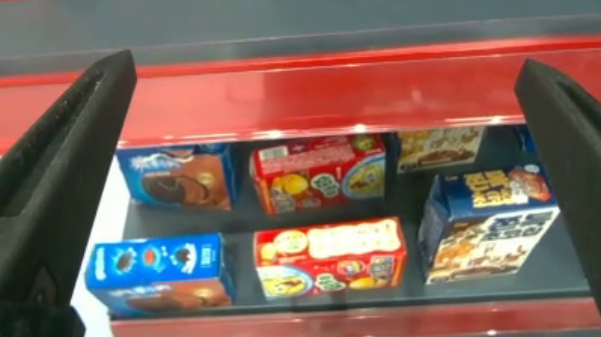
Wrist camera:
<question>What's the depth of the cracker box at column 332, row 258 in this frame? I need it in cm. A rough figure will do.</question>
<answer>45</answer>
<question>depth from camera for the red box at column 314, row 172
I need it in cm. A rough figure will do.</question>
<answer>53</answer>
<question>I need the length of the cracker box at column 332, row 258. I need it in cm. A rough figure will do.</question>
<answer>14</answer>
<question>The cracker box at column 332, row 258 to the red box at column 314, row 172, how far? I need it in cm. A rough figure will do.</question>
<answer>10</answer>
